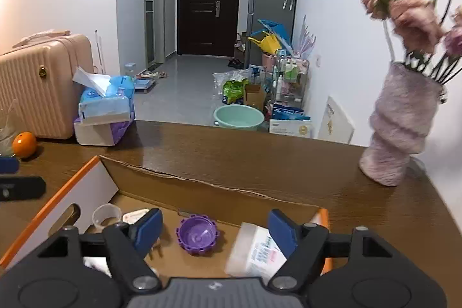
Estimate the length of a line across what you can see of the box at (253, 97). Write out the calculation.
Physical size ≈ 20.7 cm
Opposite edges: (243, 97), (265, 97)
Size in the image = 265 - 243 = 22 px
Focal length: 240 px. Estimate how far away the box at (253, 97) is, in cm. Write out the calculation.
Depth = focal length · physical size / size in the image = 240 · 20.7 / 22 = 225.8 cm
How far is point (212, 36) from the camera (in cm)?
417.5
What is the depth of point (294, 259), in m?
0.069
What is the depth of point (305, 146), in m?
0.505
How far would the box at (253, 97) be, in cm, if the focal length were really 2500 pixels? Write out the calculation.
Depth = focal length · physical size / size in the image = 2500 · 20.7 / 22 = 2352.3 cm
